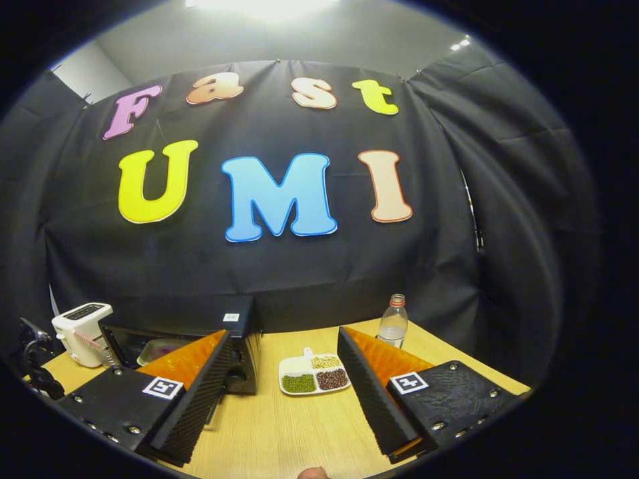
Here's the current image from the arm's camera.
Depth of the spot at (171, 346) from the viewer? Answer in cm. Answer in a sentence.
The distance between the lens and the spot at (171, 346) is 27.3 cm.
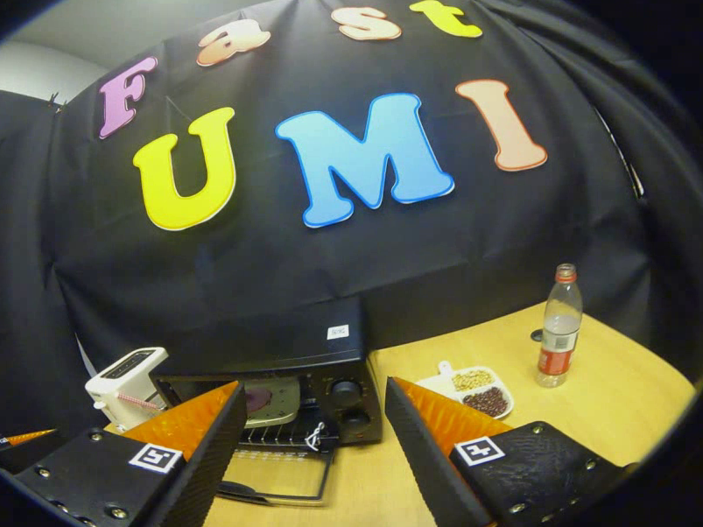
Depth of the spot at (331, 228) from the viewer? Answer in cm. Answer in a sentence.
The distance between the lens and the spot at (331, 228) is 60.6 cm.
